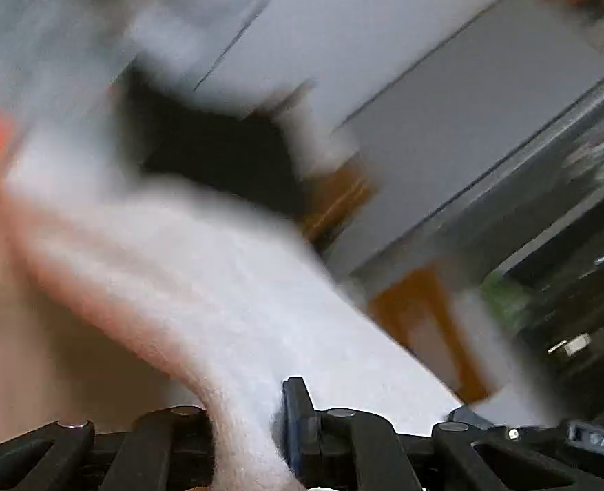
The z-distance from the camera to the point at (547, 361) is 1.78 m.
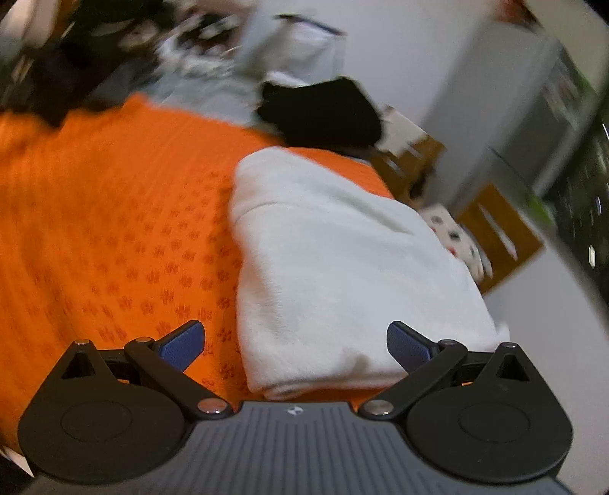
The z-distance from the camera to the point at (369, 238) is 0.27 m.
